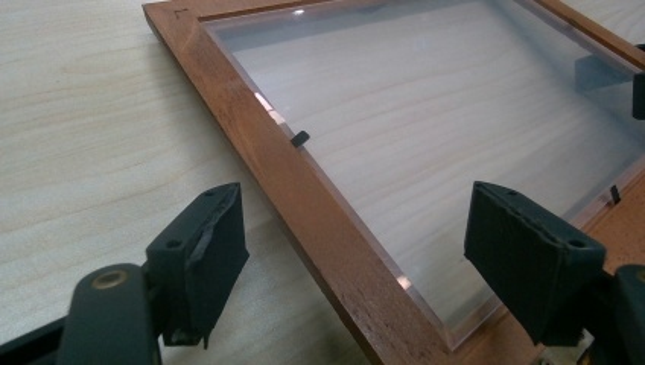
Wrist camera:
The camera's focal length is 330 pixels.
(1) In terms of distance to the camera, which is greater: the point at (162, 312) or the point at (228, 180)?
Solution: the point at (228, 180)
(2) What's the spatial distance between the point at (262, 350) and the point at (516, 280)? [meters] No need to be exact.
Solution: 0.08m
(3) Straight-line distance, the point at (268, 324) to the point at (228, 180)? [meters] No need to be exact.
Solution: 0.06m
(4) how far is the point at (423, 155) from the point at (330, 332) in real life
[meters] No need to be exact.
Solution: 0.10m
